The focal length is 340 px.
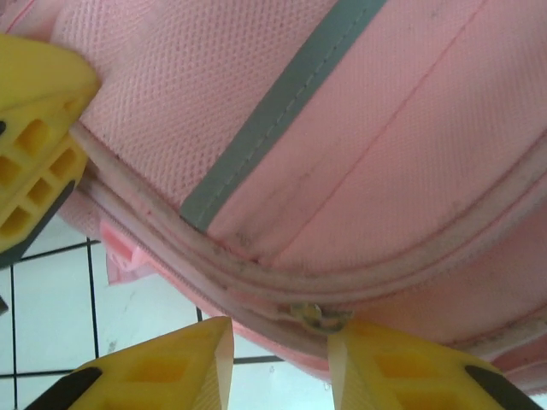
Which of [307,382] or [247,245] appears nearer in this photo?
[247,245]

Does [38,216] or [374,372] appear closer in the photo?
[374,372]

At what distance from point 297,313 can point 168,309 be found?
184 mm

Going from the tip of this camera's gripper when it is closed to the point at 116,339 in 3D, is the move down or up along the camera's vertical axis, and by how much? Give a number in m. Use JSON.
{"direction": "down", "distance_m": 0.066}

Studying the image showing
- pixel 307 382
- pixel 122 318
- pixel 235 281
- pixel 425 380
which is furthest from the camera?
pixel 122 318

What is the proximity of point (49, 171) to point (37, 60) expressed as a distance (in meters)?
0.032

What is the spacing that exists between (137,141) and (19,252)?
0.059 metres

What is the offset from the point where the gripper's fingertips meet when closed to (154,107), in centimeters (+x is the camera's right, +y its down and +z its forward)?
(-3.6, -6.3, 0.2)

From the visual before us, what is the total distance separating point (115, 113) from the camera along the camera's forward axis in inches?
3.84

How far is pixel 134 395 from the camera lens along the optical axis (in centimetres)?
5.7

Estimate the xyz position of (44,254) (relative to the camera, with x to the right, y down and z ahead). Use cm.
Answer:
(-20.3, 4.1, 29.7)

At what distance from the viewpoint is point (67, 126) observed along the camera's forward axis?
0.100m

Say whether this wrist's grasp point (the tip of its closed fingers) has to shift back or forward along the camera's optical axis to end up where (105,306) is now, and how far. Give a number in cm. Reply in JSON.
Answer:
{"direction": "forward", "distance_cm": 17.2}

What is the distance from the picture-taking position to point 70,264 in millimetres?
284

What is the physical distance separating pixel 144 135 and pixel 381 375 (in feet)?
0.274

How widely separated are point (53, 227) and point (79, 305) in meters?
0.074

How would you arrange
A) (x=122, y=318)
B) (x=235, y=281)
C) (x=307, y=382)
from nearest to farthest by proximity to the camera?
(x=235, y=281), (x=307, y=382), (x=122, y=318)

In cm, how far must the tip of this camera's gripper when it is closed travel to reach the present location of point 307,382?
12.8

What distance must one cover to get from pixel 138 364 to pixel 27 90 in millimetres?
74

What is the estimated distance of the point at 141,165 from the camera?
9.5cm

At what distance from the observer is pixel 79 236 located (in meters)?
0.282

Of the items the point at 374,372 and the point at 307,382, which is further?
the point at 307,382

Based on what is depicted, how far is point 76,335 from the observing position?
273 mm

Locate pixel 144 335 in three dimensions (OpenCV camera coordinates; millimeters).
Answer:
(-95, 93, 248)

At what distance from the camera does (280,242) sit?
9.0 centimetres

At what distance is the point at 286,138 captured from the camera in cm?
8.9

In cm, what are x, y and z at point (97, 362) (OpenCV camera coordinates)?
(-3.5, 3.0, 6.6)
